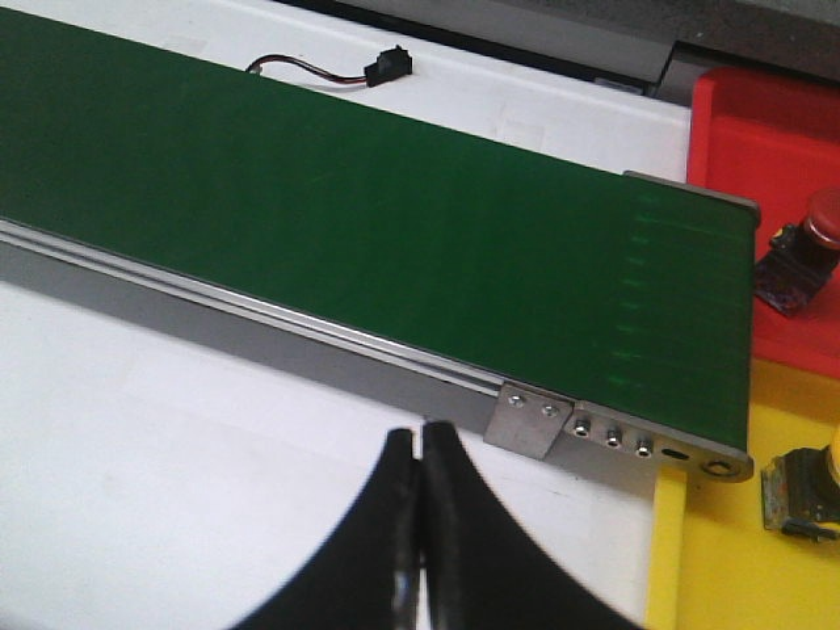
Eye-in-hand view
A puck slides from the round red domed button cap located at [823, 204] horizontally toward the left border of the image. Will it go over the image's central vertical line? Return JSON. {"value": "yes"}
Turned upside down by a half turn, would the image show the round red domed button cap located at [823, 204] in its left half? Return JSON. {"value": "yes"}
